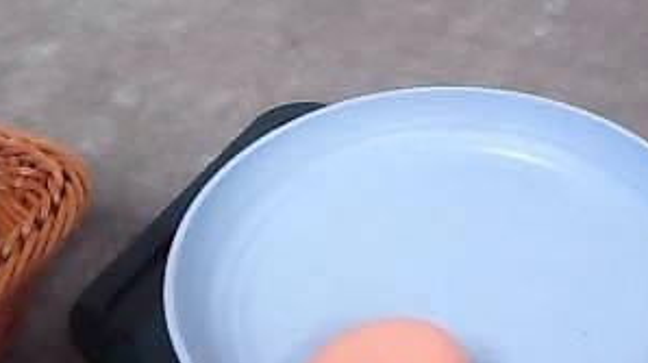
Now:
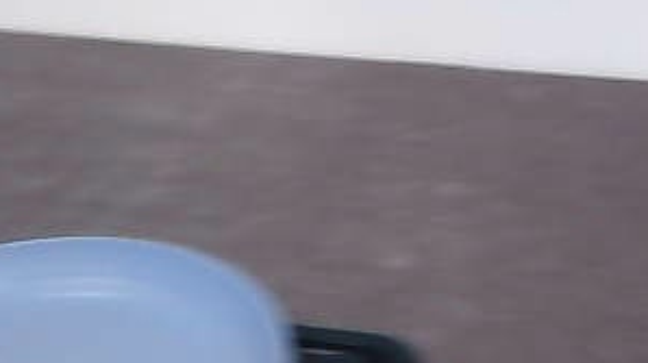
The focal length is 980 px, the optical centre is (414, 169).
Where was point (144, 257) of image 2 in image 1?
[560, 122]
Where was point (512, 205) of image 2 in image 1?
out of view
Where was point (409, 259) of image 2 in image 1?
out of view
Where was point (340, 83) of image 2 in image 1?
out of view
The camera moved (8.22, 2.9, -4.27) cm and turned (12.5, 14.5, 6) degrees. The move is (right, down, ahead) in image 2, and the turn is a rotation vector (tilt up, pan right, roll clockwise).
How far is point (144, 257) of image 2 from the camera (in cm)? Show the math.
Same point in image 1: (560, 122)
Lens distortion: small
With the camera's turn undone = (560, 122) rotated by (-12.5, -14.5, -6) degrees = (316, 336)
Disparity in x = 316 - 144 = 172 px
Pixels from centre = 316 - 414 = -98 px
Depth = (focal length × move right - pixels from centre × move ahead) / disparity = (980 × 8.22 - (-98) × (-4.27)) / 172 = (8055.6 - 418.46) / 172 = 7637.14 / 172 = 44.4 cm
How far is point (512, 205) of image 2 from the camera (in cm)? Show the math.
Same point in image 1: out of view, so can't triangulate
Depth ≈ 55.9 cm
